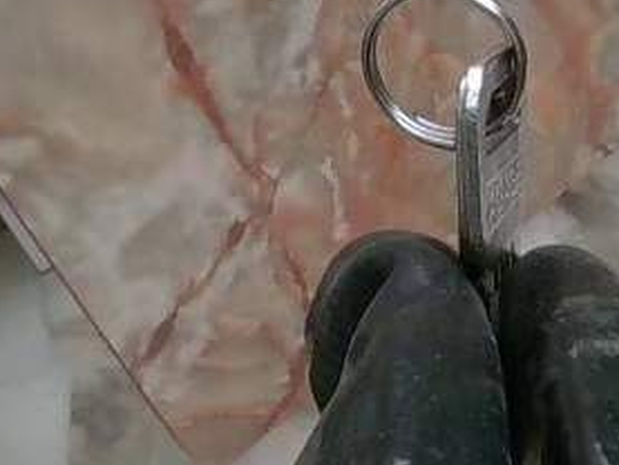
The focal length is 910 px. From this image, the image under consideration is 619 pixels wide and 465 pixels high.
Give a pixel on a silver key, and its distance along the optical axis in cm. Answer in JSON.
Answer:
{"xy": [490, 153], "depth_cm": 9.5}

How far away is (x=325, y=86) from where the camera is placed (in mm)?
676

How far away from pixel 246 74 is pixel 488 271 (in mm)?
554

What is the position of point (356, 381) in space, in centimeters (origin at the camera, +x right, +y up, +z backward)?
(0.4, -1.1, -6.9)

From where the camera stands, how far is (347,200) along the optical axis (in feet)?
2.380

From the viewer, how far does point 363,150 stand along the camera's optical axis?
718mm

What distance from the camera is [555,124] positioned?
84.2 centimetres

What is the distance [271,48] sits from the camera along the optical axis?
2.095 feet

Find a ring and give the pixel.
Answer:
(443,32)

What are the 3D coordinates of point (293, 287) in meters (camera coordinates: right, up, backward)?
(-0.013, -0.043, -0.729)

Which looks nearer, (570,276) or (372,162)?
(570,276)

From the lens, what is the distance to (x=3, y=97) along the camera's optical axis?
0.552 metres

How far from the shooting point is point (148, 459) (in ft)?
3.573

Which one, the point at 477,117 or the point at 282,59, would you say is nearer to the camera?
the point at 477,117

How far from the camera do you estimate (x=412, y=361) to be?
0.068m

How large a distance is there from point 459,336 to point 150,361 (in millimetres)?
626

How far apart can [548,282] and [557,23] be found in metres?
0.765
